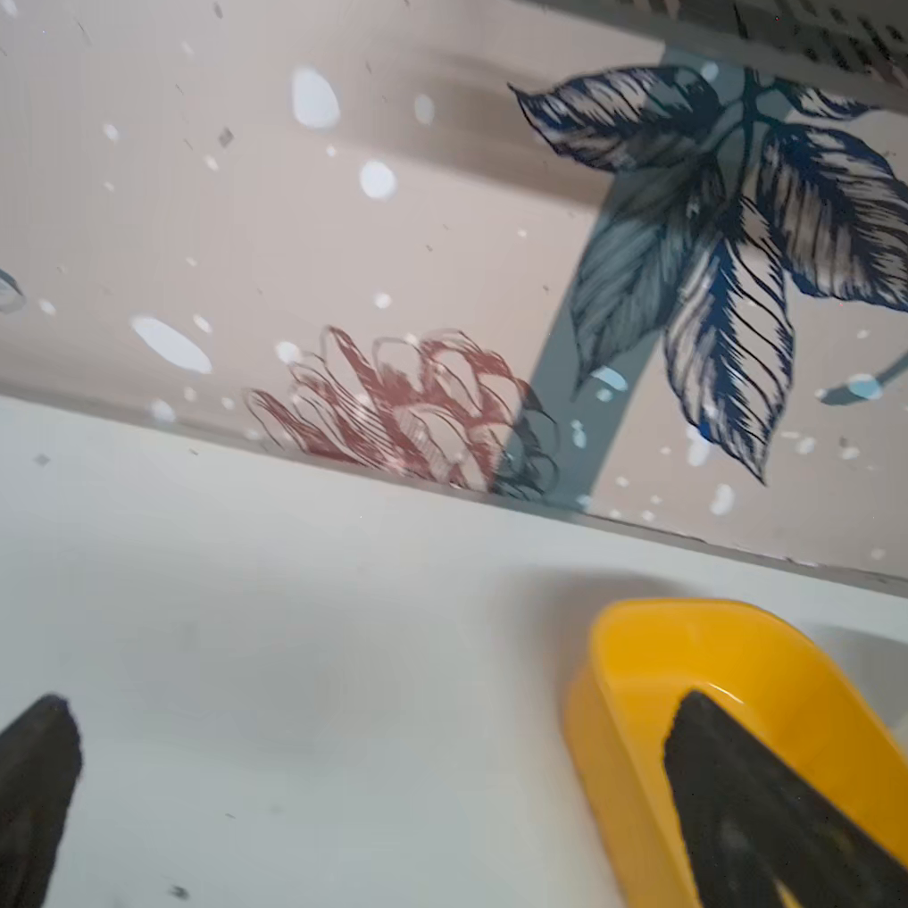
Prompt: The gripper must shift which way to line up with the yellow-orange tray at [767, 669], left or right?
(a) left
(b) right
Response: b

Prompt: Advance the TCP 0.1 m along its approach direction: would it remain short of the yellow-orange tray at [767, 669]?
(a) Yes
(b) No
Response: a

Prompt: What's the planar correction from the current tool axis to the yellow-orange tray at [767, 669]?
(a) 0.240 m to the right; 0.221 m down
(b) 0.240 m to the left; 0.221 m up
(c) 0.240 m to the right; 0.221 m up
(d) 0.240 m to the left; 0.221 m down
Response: a

